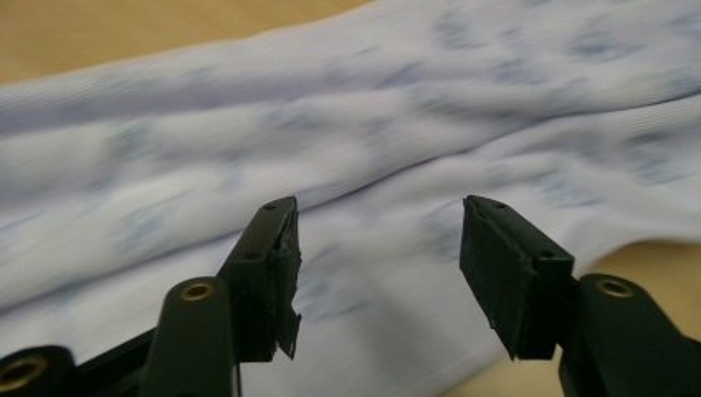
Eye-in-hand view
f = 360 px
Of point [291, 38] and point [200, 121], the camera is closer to point [200, 121].
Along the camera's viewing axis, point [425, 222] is 17.6cm out.
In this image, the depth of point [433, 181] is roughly 18.3cm.
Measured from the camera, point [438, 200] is 18.1cm away.
